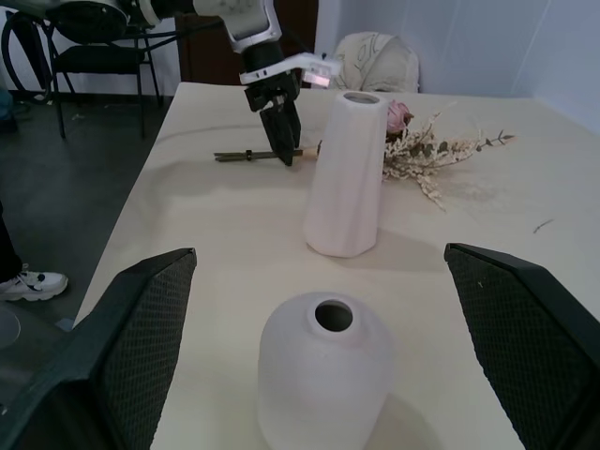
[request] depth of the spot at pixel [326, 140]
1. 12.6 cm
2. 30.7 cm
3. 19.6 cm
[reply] 2. 30.7 cm
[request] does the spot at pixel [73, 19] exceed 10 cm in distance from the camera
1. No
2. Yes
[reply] 2. Yes
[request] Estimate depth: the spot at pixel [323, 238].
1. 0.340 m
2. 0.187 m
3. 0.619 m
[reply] 1. 0.340 m
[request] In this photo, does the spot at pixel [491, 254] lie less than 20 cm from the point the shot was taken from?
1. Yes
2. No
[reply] 1. Yes
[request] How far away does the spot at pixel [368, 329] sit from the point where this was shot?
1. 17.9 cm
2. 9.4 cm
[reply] 1. 17.9 cm
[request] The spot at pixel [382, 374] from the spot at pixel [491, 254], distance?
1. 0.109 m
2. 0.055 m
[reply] 1. 0.109 m
